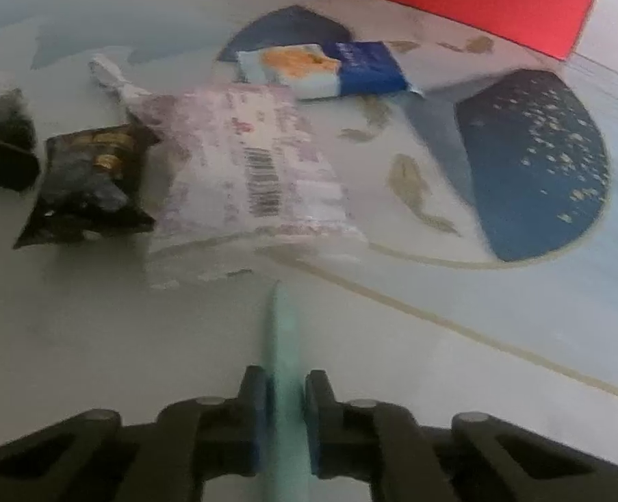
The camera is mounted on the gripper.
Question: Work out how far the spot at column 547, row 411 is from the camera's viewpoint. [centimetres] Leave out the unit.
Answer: 17.2

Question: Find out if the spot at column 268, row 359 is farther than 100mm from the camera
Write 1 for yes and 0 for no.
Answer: 1

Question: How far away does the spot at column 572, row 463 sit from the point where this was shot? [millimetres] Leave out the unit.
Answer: 68

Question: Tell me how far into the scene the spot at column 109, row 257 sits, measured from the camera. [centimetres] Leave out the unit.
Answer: 19.4

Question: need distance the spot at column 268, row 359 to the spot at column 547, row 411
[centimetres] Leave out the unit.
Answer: 10.8

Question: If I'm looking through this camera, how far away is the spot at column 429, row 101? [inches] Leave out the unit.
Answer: 10.9

